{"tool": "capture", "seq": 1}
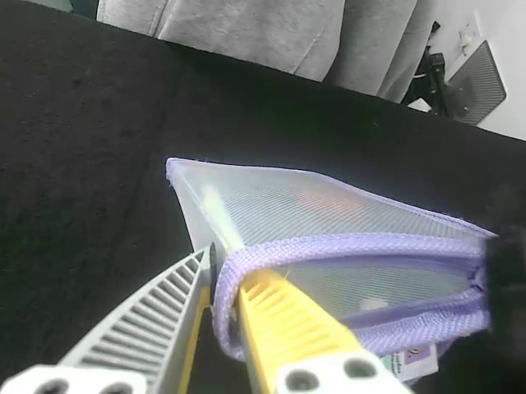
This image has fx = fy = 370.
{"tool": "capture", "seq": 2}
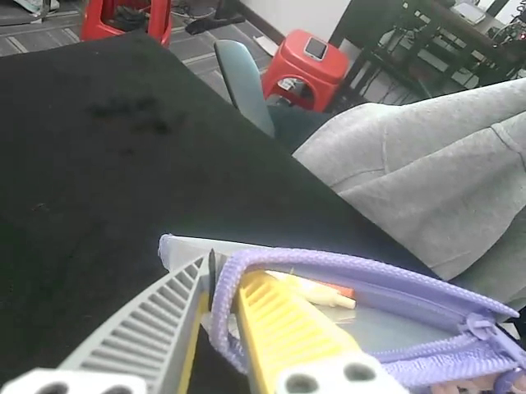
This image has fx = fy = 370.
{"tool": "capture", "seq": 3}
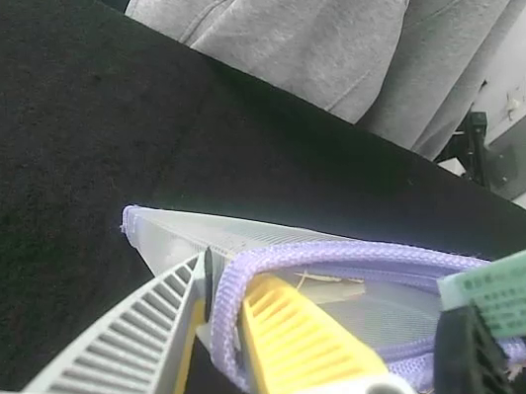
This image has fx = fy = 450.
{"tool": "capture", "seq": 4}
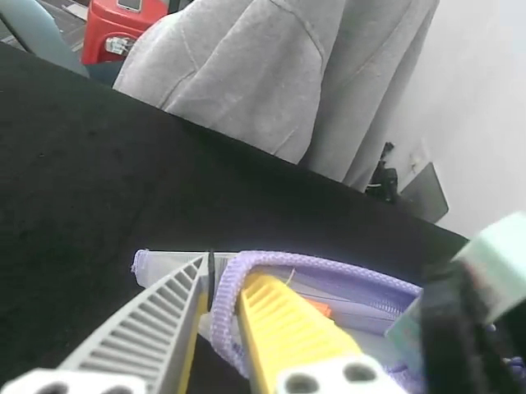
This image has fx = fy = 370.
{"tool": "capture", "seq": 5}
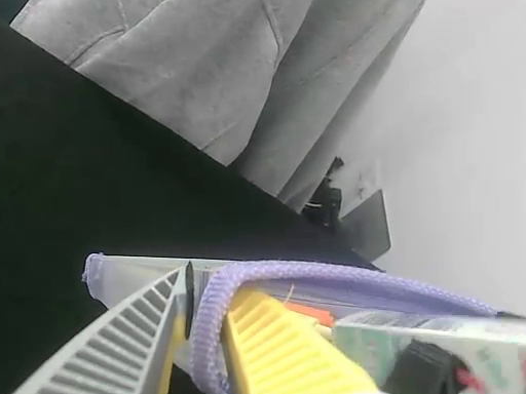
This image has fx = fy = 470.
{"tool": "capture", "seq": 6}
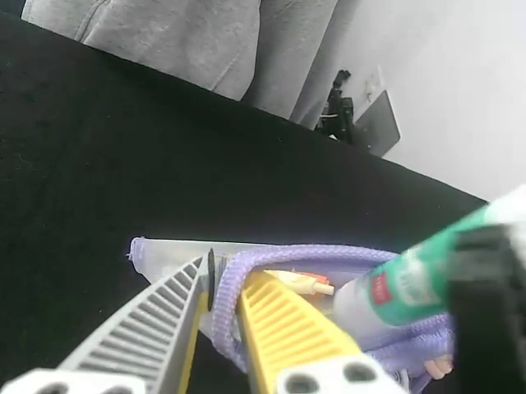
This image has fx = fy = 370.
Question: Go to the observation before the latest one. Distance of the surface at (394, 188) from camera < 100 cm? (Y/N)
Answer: N

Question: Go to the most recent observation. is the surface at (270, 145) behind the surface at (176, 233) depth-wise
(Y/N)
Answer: Y

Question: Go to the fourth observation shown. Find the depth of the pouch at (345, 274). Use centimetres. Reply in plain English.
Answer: 14.5 cm, roughly.

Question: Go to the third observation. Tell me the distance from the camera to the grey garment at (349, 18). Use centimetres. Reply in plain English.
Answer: Around 39.6 cm.

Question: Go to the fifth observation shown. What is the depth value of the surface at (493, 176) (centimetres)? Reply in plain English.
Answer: It's roughly 115.0 cm from the lens.

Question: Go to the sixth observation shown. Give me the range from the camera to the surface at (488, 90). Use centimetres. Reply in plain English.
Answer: Roughly 97.1 cm from the viewpoint.

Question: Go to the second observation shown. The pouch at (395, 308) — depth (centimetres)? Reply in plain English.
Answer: 14.3 cm, roughly.

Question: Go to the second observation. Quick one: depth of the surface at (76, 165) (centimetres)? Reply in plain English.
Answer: Maybe 36.0 cm.

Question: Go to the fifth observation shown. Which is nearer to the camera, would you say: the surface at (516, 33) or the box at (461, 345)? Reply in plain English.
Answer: The box at (461, 345).

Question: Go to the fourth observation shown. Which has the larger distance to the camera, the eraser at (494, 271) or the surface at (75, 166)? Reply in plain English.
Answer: The surface at (75, 166) is the more distant one.

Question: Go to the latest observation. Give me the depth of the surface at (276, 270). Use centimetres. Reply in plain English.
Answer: Maybe 13.4 cm.

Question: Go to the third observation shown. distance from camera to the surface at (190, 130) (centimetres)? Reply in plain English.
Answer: Approximately 36.6 cm.

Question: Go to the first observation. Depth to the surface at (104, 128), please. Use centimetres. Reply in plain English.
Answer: 31.7 cm, roughly.

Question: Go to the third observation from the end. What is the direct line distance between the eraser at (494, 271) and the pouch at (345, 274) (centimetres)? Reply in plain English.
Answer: About 5.0 cm.

